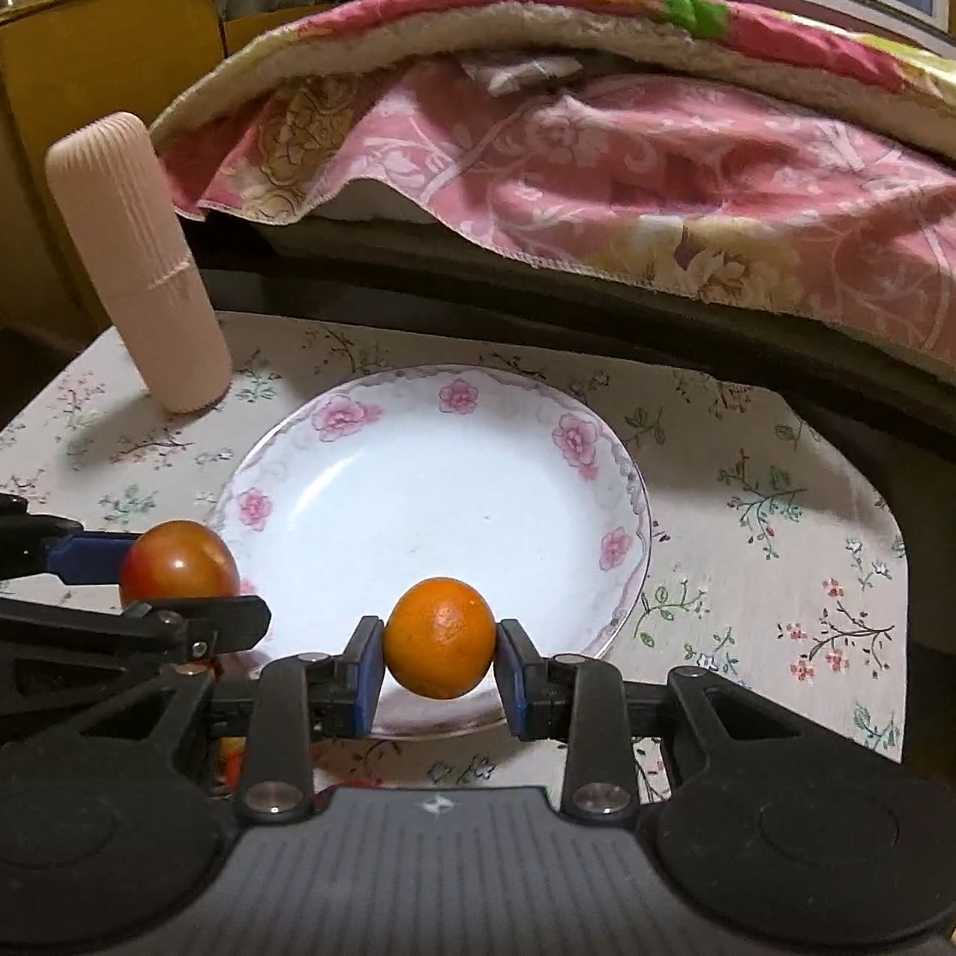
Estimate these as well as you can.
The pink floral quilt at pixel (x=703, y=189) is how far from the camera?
It's about 0.191 m away.
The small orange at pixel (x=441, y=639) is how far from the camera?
It's about 0.128 m away.
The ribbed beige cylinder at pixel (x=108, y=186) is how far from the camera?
It's about 0.204 m away.
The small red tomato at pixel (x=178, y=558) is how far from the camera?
It's about 0.164 m away.
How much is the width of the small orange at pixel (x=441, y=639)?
0.027 m or so.
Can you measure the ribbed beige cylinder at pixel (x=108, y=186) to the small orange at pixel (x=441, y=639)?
About 0.257 m, straight-line.
